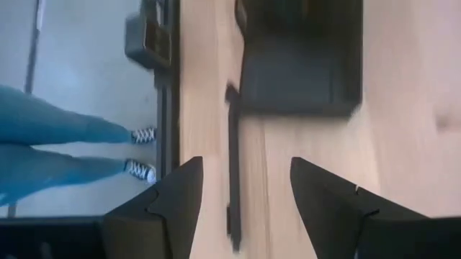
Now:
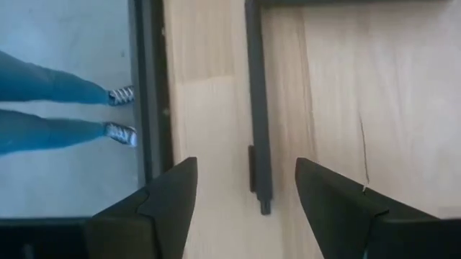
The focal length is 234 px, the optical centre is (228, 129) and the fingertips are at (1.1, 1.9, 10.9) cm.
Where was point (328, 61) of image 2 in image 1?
[278, 154]
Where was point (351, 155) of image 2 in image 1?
[291, 217]
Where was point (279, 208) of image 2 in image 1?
[245, 249]
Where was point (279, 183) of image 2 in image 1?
[246, 232]
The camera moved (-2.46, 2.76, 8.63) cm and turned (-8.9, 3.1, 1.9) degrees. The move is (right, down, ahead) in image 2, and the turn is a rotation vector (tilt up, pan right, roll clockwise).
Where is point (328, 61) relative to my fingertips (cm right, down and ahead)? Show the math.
Match in image 1: (278, 154)
Lens distortion: small
Corrected for the turn = (278, 154) rotated by (8.9, -3.1, -1.9) degrees = (265, 116)
Parallax in x = 265 - 328 = -63 px
Pixels from centre = 265 - 228 = 37 px
Depth = (focal length × move right - pixels from centre × move ahead) / parallax = (234 × (-2.46) - 37 × 8.63) / (-63) = (-575.64 - 319.31) / (-63) = -894.95 / (-63) = 14.2 cm
Right of the camera = (x - centre x) × depth / focal length = (328 - 228) × 14.2 / 234 = 6.1 cm
Down from the camera = (y - centre y) × depth / focal length = (61 - 129) × 14.2 / 234 = -4.1 cm
Offset = (right, down, depth) - fingertips = (6.1, -4.1, 14.2) - (1.1, 1.9, 10.9) = (5.0, -6.0, 3.3) cm
Between the fingers? no
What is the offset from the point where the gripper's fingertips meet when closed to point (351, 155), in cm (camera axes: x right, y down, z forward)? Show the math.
Match in image 1: (291, 217)
Lens distortion: small
Corrected for the turn = (291, 217) rotated by (8.9, -3.1, -1.9) degrees = (277, 175)
Parallax in x = 277 - 351 = -74 px
Pixels from centre = 277 - 228 = 49 px
Depth = (focal length × move right - pixels from centre × move ahead) / parallax = (234 × (-2.46) - 49 × 8.63) / (-74) = (-575.64 - 422.87) / (-74) = -998.51 / (-74) = 13.5 cm
Right of the camera = (x - centre x) × depth / focal length = (351 - 228) × 13.5 / 234 = 7.1 cm
Down from the camera = (y - centre y) × depth / focal length = (155 - 129) × 13.5 / 234 = 1.5 cm
Offset = (right, down, depth) - fingertips = (7.1, 1.5, 13.5) - (1.1, 1.9, 10.9) = (6.0, -0.4, 2.6) cm
Between the fingers? no
